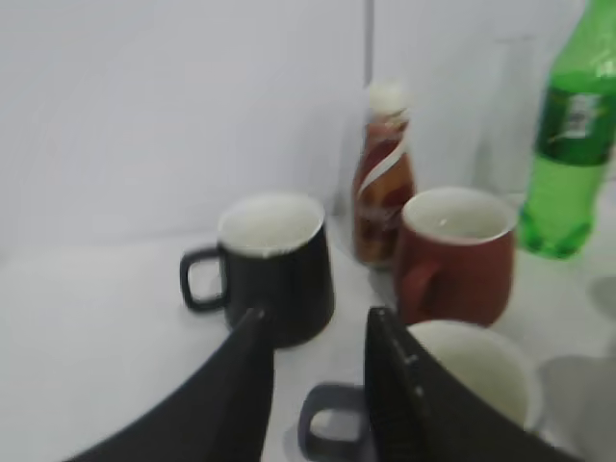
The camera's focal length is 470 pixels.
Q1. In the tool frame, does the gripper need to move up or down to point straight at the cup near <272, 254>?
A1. down

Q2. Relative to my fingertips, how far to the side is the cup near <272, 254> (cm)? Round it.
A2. left by 3

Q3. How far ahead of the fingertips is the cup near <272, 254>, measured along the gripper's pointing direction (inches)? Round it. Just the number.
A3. 7

